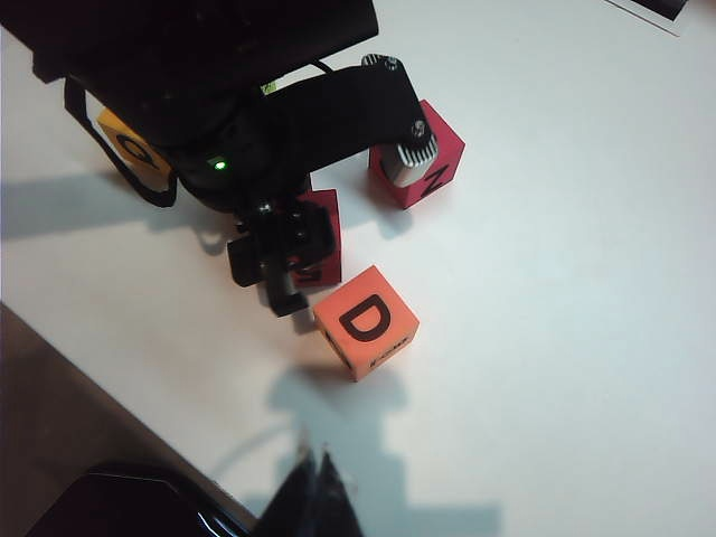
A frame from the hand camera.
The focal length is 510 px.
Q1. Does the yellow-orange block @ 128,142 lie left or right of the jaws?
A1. Looks like left.

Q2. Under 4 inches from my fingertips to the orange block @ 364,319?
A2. No

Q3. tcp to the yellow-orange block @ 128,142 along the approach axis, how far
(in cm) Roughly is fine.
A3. 31 centimeters from the fingertips.

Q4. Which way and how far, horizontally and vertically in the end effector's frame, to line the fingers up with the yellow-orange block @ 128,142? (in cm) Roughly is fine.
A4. Go 18 centimeters left and 4 centimeters down.

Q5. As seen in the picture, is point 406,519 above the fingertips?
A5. No.

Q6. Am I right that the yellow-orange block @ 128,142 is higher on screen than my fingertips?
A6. Yes.

